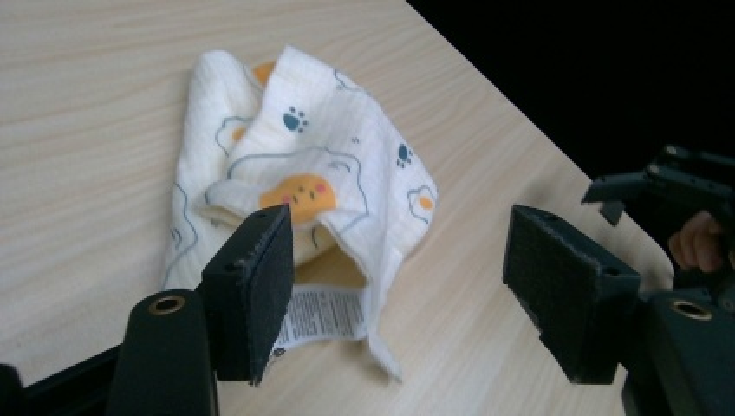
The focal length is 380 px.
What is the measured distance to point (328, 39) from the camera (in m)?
0.333

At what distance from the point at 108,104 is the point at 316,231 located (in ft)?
0.454

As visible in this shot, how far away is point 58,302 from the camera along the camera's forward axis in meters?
0.152

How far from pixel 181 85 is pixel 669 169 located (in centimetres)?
33.4

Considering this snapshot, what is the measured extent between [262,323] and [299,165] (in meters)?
0.122

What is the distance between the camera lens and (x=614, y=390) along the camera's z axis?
251 millimetres

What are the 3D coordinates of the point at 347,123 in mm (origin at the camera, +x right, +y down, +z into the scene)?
(-11, -46, 204)

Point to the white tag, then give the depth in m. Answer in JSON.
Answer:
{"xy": [321, 314], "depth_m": 0.178}

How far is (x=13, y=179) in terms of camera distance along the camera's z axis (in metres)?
0.169

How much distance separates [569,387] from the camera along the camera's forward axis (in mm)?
237

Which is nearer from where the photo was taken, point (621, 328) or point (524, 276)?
point (621, 328)

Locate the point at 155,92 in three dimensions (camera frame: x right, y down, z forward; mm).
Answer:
(-128, -70, 225)

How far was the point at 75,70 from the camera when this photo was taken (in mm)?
211

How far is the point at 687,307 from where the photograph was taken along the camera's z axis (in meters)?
0.064

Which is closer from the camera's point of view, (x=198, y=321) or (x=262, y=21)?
(x=198, y=321)

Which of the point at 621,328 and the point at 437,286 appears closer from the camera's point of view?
the point at 621,328

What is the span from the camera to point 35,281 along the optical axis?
15.2 centimetres

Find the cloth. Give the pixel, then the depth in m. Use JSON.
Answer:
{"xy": [299, 186], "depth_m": 0.173}
